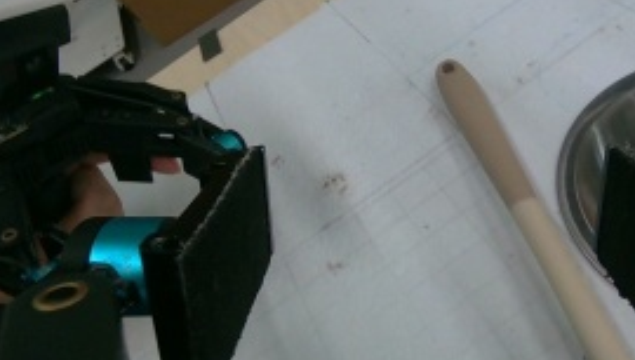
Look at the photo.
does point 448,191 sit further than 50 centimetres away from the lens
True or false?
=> False
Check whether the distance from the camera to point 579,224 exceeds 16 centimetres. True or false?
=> True
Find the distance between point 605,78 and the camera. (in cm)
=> The camera is 26.1 centimetres from point 605,78.
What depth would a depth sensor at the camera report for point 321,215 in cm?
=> 30.2 centimetres from the camera.
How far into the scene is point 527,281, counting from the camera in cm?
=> 22.3 centimetres.
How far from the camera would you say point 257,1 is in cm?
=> Approximately 186.1 centimetres.
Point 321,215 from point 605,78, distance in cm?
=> Somewhere around 17.7 centimetres.
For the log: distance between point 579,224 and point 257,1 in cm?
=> 180.0 centimetres or so.
